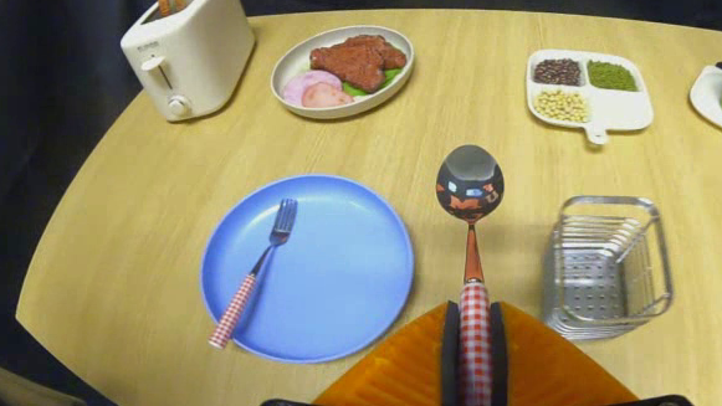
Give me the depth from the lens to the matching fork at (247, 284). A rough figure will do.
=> 35 cm
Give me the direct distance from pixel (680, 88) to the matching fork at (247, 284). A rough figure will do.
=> 57 cm
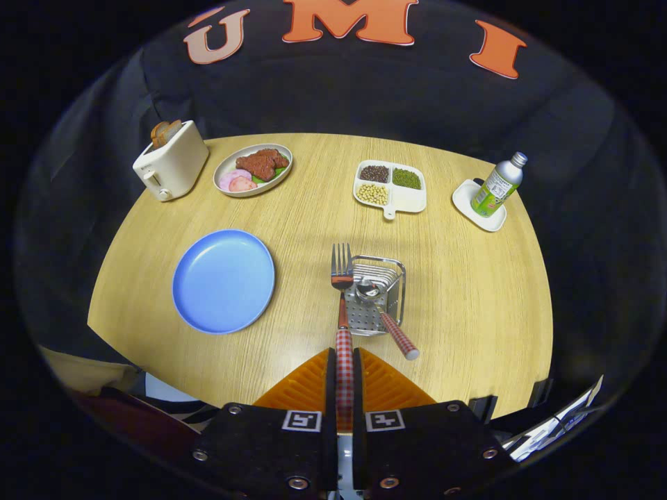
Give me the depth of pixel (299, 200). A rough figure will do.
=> 46 cm
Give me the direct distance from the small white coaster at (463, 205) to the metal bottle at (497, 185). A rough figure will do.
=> 11 cm
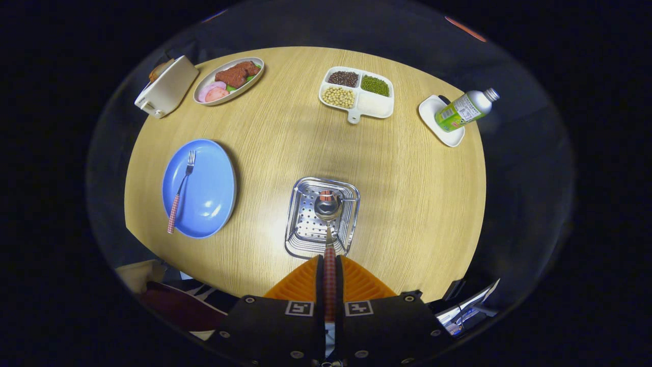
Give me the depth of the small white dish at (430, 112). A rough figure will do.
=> 30 cm
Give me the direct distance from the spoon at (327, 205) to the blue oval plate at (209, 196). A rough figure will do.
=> 23 cm
